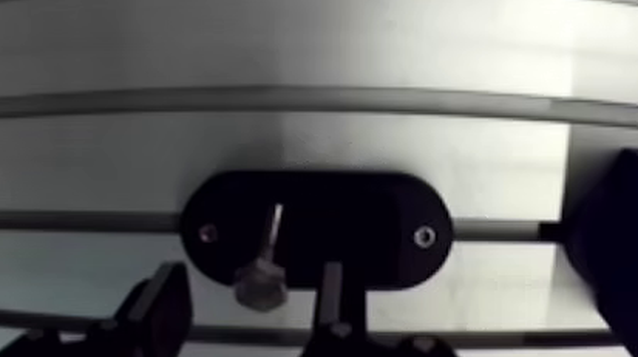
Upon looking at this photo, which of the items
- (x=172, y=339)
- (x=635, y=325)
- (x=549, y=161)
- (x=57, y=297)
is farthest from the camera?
(x=57, y=297)

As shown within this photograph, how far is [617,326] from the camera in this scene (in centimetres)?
21.0

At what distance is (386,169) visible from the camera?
22.5 cm

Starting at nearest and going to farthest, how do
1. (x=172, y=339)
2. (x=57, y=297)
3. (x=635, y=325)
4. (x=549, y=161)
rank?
(x=172, y=339)
(x=635, y=325)
(x=549, y=161)
(x=57, y=297)

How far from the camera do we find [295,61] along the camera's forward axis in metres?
0.217

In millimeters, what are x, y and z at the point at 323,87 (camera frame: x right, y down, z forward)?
(2, -35, 223)

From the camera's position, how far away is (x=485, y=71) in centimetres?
21.3

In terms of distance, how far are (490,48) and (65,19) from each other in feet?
0.545

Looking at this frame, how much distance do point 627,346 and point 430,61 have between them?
13.4 centimetres

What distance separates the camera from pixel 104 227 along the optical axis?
24.1 cm

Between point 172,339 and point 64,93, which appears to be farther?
point 64,93

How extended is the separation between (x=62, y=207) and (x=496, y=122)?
181 millimetres

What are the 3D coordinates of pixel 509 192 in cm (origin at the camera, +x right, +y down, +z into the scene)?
(7.4, 0.5, 22.4)

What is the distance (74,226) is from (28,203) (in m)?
0.024

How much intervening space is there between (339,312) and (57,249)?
0.153 metres

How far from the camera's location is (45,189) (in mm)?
234

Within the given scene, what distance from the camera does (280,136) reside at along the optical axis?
22.4 cm

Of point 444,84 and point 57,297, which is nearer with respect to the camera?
point 444,84

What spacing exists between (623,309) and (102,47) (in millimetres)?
229

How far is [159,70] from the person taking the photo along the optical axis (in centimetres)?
22.0

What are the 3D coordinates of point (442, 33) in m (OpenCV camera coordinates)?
(0.045, -0.054, 0.211)

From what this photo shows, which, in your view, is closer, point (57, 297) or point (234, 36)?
point (234, 36)

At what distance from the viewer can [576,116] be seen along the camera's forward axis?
0.221m
